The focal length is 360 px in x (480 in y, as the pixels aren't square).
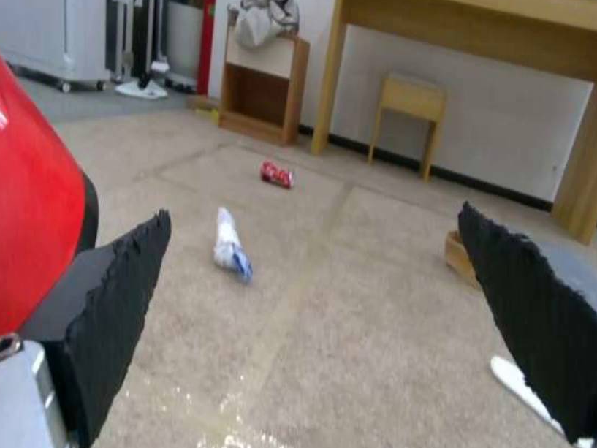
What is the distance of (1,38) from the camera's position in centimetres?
191.9

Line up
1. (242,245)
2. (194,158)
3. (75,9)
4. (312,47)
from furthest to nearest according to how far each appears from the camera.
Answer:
1. (312,47)
2. (75,9)
3. (194,158)
4. (242,245)

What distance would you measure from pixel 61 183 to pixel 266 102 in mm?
2044

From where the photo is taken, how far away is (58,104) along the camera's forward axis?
1672mm

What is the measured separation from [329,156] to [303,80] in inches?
15.64

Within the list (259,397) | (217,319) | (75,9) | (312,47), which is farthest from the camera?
(312,47)

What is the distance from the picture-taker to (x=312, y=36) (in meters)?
2.282

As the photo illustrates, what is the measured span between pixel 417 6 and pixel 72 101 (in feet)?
6.144

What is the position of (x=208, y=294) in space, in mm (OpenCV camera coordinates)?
(-181, 106, 710)

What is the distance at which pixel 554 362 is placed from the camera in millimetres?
93

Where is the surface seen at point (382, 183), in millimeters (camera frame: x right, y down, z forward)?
(412, -152, 1766)

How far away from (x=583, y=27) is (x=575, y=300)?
2.023 m

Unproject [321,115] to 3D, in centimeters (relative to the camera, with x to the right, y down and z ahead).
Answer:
(12.5, -44.4, 194.8)

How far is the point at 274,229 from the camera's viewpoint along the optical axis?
1045mm

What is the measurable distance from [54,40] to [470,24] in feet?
7.321

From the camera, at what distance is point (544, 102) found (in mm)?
2029

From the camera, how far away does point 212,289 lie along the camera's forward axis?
0.727 m

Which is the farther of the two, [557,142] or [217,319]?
[557,142]

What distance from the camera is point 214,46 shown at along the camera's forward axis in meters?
2.490

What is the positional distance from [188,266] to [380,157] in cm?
171.9

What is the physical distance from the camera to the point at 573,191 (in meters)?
1.831

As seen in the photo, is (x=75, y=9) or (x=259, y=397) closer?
(x=259, y=397)
